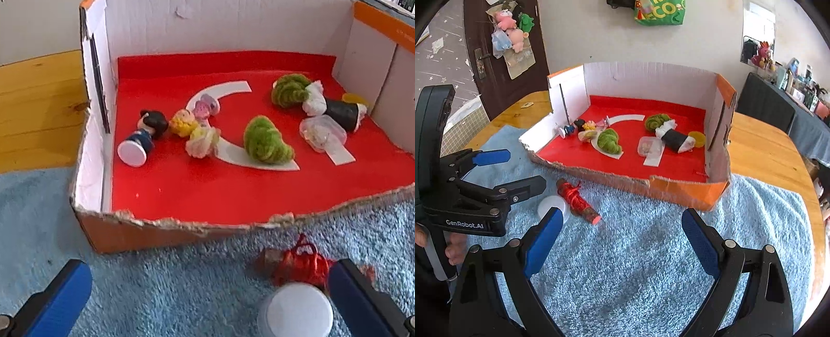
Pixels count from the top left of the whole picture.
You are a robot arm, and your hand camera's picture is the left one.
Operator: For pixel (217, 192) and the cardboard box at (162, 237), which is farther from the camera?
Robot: Pixel (217, 192)
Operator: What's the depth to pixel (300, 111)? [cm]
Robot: 27 cm
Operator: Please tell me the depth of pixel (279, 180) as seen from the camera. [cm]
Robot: 20 cm
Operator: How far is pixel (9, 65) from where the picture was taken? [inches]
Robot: 14 in
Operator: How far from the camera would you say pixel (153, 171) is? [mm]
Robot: 202 mm
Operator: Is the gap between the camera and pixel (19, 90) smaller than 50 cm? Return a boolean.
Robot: True
